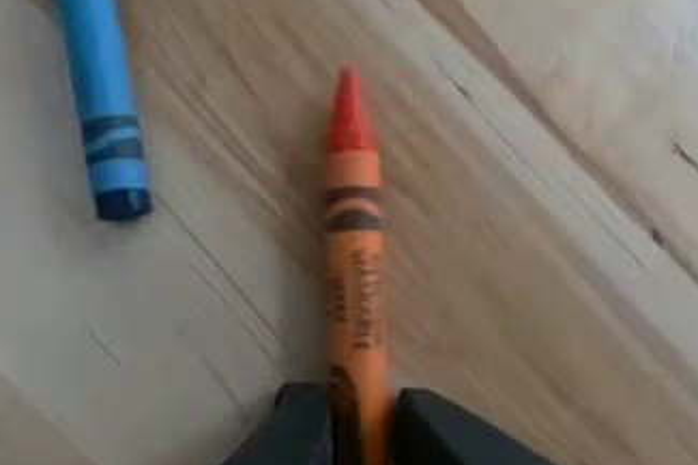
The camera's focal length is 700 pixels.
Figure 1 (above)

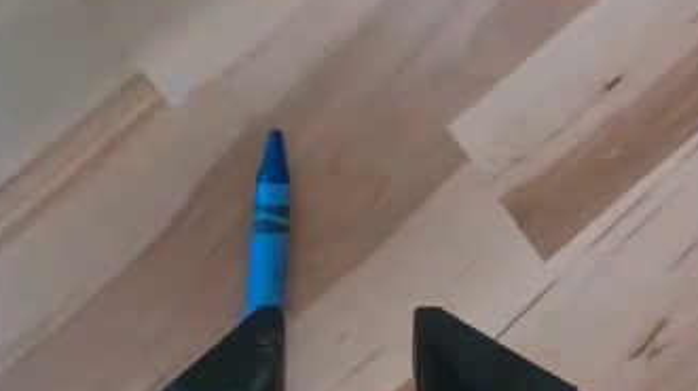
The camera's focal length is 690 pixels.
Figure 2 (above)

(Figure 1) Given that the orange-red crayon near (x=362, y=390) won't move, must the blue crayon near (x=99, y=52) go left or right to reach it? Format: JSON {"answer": "right"}
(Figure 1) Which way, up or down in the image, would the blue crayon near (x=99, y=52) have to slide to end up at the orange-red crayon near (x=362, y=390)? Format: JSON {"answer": "down"}
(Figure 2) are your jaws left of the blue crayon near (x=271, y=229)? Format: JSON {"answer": false}
